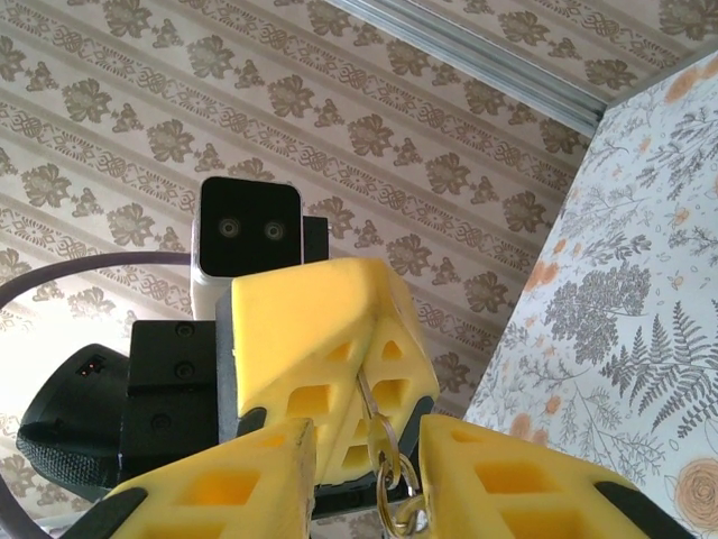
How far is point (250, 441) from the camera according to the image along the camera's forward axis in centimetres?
7.8

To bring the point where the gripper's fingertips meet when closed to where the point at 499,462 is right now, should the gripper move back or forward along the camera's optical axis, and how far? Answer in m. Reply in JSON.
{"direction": "back", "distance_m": 0.023}

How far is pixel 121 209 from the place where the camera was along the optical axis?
0.659 metres

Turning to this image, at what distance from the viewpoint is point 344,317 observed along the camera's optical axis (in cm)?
9.1

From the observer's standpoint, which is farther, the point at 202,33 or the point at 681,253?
the point at 202,33

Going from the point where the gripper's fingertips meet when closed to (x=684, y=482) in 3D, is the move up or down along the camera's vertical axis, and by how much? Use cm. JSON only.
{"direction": "down", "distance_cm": 9.6}

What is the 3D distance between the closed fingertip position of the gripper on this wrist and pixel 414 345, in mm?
22

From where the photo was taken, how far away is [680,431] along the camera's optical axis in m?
0.285

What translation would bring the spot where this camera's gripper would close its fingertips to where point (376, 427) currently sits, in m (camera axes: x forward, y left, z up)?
(0.006, -0.002, 0.000)

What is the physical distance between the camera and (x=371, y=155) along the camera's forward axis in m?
0.680

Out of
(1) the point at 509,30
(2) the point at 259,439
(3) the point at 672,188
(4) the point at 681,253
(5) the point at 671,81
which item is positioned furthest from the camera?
(1) the point at 509,30

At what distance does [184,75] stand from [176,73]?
0.012 m

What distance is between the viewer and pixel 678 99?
456mm

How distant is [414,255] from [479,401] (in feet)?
0.774

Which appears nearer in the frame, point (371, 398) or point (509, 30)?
point (371, 398)

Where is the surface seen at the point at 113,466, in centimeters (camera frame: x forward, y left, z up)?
(18.6, 10.7, -8.5)

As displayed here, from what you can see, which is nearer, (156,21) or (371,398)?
(371,398)

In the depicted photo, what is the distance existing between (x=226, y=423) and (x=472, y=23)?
68.0cm

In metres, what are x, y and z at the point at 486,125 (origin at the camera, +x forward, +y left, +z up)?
(0.689, -0.196, 0.227)

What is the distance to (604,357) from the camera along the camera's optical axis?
0.387 m

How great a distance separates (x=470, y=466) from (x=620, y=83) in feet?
2.309

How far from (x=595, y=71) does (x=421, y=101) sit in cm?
24.7

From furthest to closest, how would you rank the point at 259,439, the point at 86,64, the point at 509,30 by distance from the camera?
the point at 86,64 > the point at 509,30 > the point at 259,439

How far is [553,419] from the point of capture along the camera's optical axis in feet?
1.365

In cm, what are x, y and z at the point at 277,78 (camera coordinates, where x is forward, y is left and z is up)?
(66.9, 13.0, 29.3)

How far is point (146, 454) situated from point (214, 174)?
0.596 metres

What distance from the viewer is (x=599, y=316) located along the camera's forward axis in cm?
42.0
